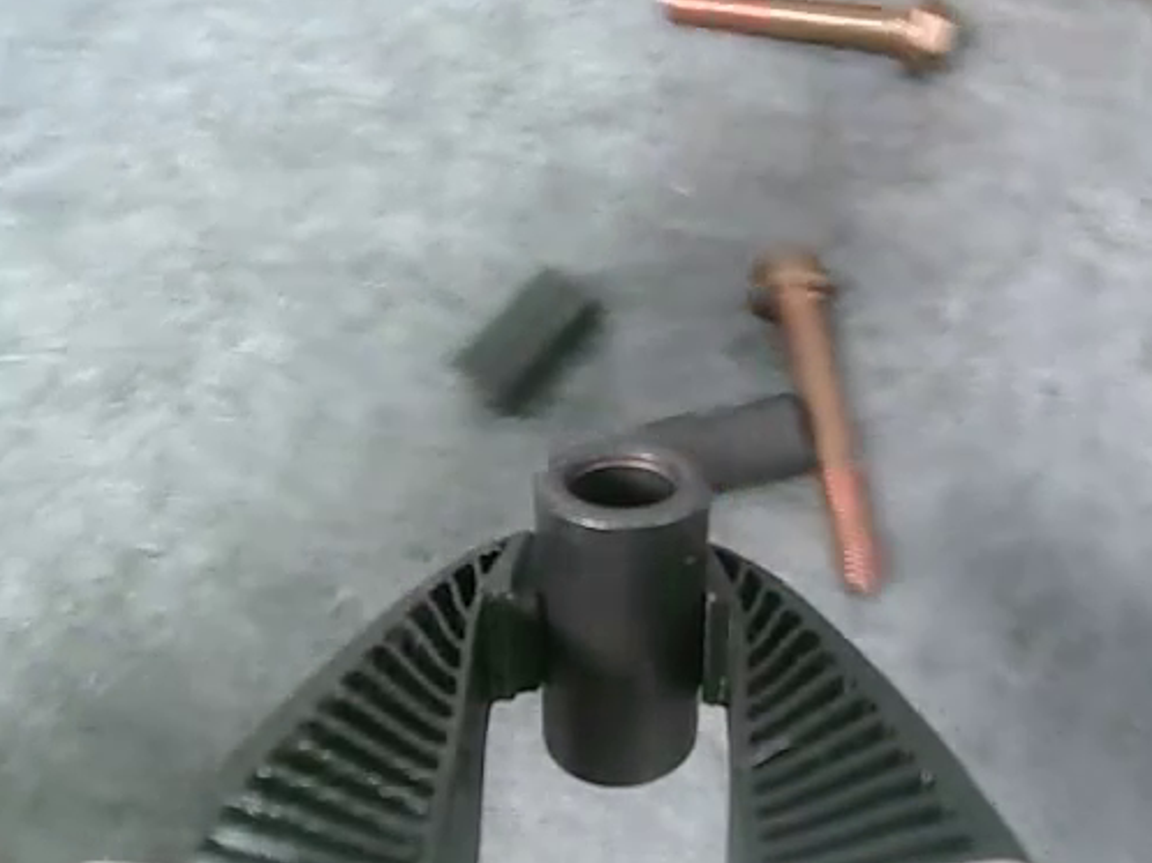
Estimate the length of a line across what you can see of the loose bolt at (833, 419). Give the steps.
Real size ≈ 7.4 cm
Edge pixels: (785, 252), (880, 581)
Apparent size = √((880 − 785)² + (581 − 252)²) = 342 px
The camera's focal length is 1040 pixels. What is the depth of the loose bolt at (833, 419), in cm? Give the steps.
Depth = focal length × real size / apparent size = 1040 × 7.4 / 342 = 22.5 cm
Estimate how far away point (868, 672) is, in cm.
10.3
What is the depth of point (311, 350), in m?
0.26
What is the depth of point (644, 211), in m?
0.26
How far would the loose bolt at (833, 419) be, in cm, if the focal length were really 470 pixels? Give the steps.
Depth = focal length × real size / apparent size = 470 × 7.4 / 342 = 10.2 cm
